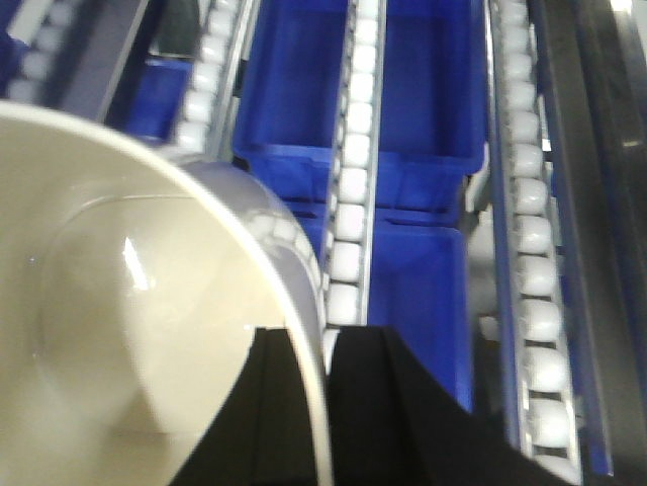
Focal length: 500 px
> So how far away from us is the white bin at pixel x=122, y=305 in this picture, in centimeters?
around 17.5 centimeters
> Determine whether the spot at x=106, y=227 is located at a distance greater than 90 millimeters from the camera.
yes
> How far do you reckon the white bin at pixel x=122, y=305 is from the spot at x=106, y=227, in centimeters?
around 2.8 centimeters
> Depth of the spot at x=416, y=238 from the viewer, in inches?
around 32.7 inches
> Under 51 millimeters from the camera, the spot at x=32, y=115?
no
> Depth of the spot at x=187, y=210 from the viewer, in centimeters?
around 16.5 centimeters
